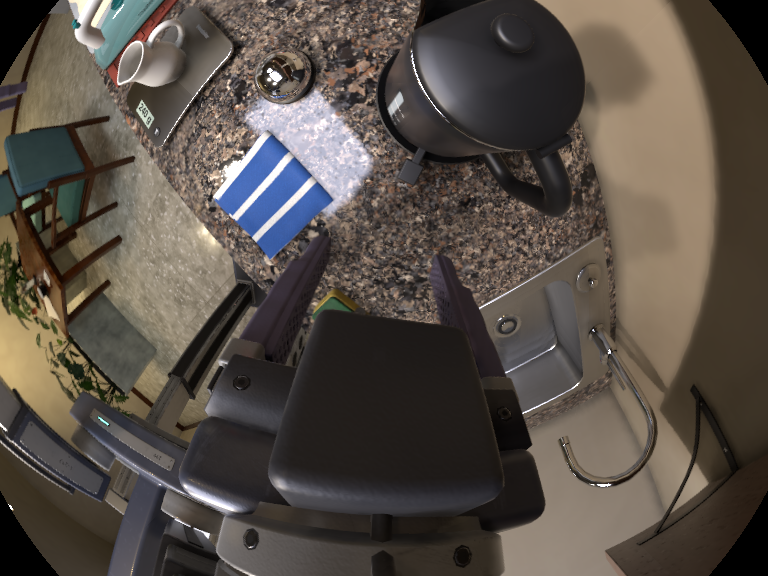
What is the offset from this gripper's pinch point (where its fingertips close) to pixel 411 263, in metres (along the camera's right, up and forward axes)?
(0.046, 0.019, 0.251)

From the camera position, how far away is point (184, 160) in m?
0.317

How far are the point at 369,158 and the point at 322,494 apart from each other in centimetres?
36.9

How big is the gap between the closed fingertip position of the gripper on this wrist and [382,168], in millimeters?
225

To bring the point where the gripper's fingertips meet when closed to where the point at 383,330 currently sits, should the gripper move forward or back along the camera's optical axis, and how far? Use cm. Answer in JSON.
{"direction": "back", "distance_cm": 12.0}

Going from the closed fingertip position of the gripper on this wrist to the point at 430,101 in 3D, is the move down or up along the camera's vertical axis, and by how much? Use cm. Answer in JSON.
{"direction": "up", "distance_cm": 8.8}

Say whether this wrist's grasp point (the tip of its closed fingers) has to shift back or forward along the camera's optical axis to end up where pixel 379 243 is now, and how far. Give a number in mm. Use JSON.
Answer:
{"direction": "forward", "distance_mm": 234}

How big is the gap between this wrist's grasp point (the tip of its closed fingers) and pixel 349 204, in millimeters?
231

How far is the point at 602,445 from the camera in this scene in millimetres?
542

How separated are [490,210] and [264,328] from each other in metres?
0.371

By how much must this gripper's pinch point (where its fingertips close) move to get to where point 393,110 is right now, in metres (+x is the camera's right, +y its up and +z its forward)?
(0.011, 0.160, 0.056)

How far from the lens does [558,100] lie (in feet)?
0.343

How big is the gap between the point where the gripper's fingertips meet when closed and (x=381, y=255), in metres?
0.247

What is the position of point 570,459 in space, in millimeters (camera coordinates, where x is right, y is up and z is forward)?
(358, -329, 335)

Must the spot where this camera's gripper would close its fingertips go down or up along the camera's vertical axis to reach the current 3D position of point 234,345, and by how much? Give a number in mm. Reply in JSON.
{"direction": "down", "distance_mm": 38}

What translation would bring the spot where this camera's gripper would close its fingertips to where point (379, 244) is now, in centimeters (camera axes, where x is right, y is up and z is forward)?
(-0.6, 4.7, 23.4)

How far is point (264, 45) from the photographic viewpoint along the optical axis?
23.0cm

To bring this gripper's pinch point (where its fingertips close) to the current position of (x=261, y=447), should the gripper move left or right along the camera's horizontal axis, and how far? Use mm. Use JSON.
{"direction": "left", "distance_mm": 23}

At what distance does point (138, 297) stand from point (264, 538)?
2.774m

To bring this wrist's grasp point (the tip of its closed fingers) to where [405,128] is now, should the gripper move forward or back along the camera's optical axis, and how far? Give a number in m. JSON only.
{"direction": "forward", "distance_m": 0.067}
